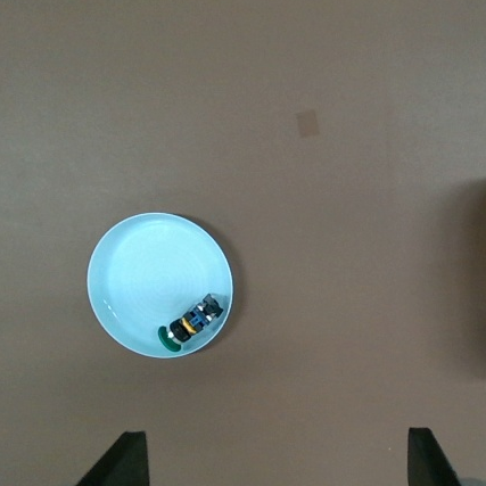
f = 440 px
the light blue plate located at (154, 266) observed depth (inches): 22.1
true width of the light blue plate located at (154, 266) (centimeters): 18.4
